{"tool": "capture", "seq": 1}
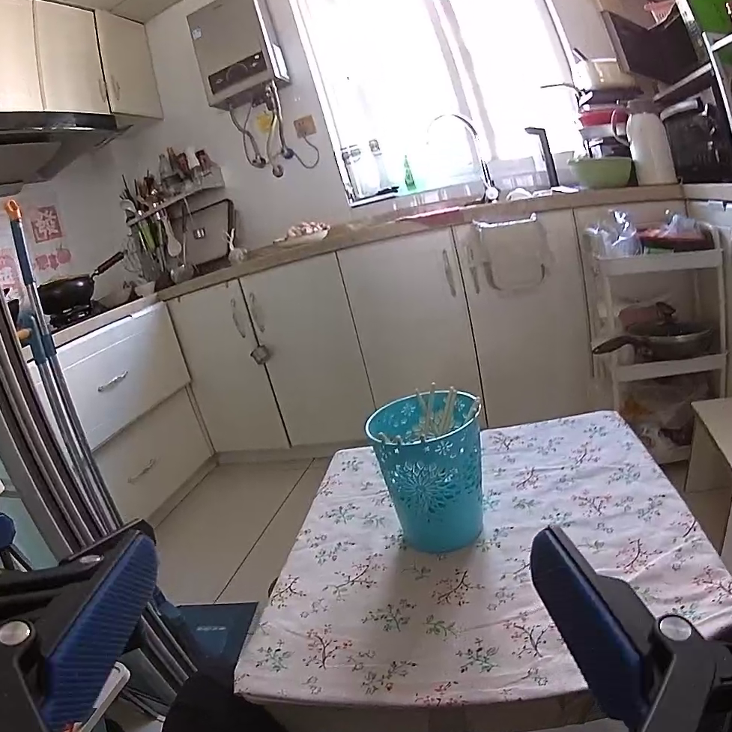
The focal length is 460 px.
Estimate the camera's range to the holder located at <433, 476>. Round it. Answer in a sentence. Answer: From the look of it, the holder located at <433, 476> is 46 centimetres from the camera.
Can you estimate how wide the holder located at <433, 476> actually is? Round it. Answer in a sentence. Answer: The real width of the holder located at <433, 476> is roughly 11 centimetres.
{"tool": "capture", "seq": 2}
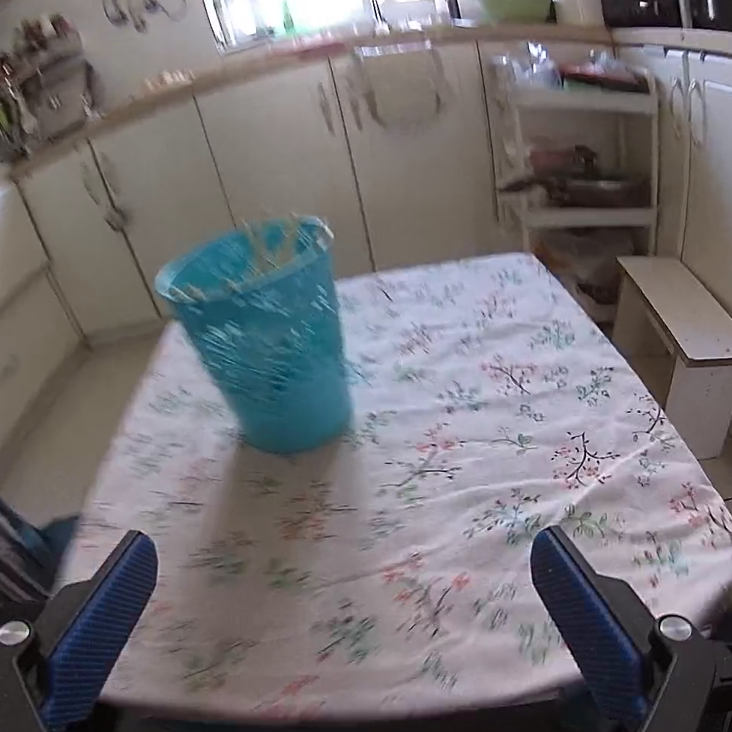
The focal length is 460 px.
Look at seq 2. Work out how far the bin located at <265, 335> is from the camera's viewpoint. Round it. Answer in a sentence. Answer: From the look of it, the bin located at <265, 335> is 29 centimetres from the camera.
